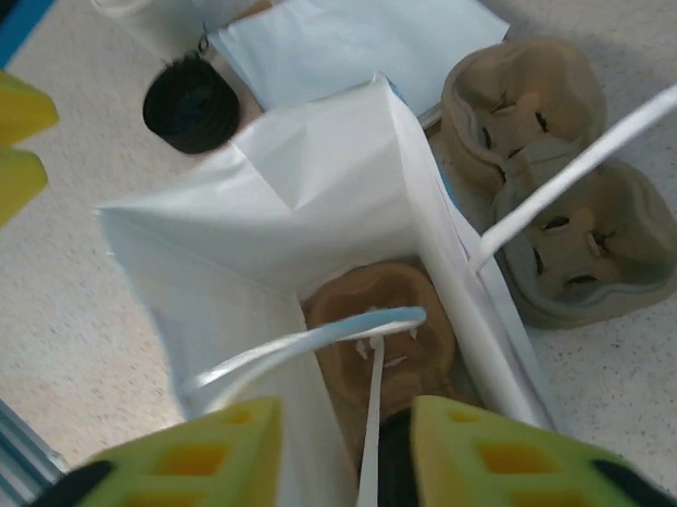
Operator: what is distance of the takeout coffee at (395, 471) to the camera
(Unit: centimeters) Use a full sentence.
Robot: In this image, the depth of the takeout coffee at (395, 471) is roughly 24.7 centimeters.
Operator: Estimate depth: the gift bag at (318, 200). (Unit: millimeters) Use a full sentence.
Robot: The gift bag at (318, 200) appears at a camera distance of 194 millimeters.
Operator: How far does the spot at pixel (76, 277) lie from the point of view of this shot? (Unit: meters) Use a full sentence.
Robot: Relative to the camera, the spot at pixel (76, 277) sits at a depth of 0.466 meters.
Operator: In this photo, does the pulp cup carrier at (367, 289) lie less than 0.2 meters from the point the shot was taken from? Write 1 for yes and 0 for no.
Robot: 0
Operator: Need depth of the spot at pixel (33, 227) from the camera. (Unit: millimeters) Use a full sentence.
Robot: Looking through the camera, the spot at pixel (33, 227) is about 498 millimeters away.
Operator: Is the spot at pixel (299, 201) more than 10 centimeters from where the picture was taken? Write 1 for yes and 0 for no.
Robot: 1
